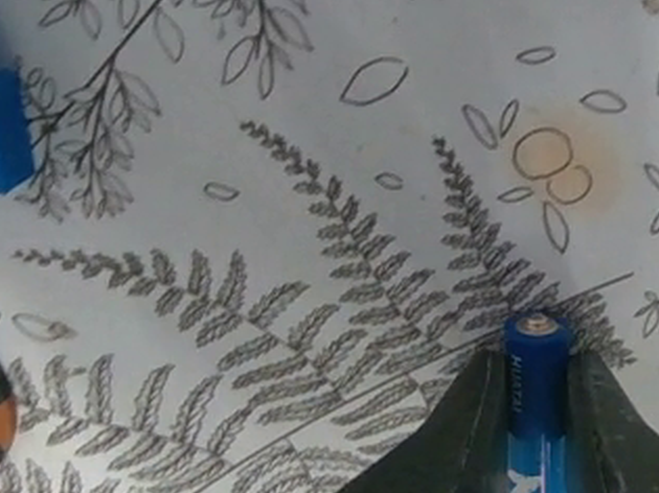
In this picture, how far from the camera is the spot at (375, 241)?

approximately 5.7 inches

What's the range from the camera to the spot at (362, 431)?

approximately 6.2 inches

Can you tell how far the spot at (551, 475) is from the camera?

approximately 5.9 inches

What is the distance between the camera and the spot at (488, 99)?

approximately 5.2 inches

